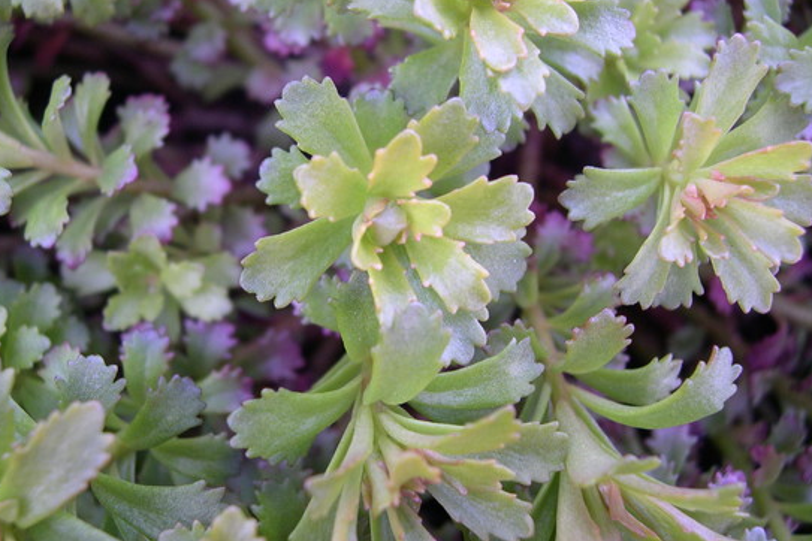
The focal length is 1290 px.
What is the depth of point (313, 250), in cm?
18.3
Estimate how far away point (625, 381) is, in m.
0.19
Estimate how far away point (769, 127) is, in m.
0.20
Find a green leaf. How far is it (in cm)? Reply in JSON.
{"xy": [679, 401], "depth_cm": 17.9}
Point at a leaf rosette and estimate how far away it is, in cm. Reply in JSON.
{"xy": [388, 205], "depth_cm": 18.0}
